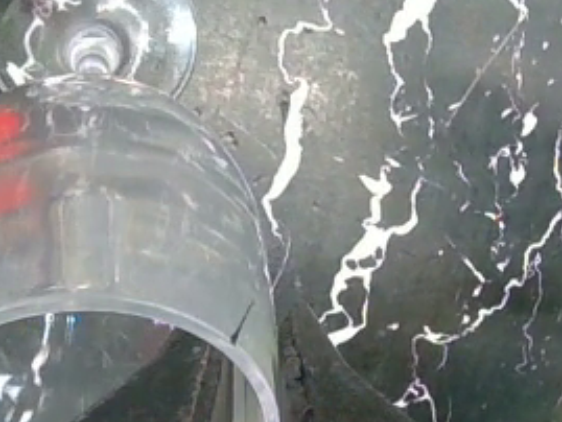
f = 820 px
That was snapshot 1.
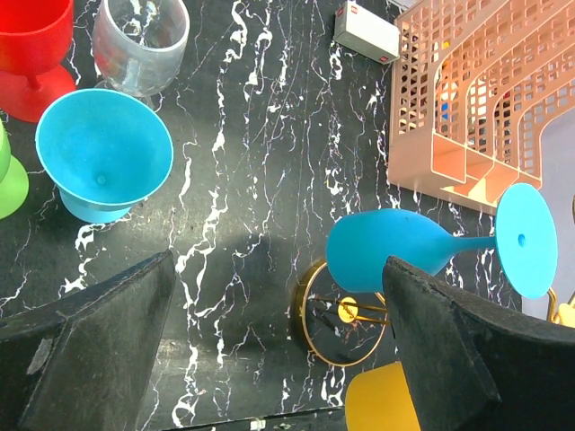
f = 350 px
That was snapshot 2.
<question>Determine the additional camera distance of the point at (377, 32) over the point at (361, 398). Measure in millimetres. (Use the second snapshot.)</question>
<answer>303</answer>
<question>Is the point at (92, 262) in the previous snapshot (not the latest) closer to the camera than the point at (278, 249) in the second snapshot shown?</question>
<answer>Yes</answer>
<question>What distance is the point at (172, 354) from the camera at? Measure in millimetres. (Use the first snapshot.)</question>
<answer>112</answer>
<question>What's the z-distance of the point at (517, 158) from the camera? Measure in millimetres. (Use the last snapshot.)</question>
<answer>647</answer>
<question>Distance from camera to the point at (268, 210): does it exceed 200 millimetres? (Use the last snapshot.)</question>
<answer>Yes</answer>
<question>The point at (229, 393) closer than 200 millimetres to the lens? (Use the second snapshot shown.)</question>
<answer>No</answer>
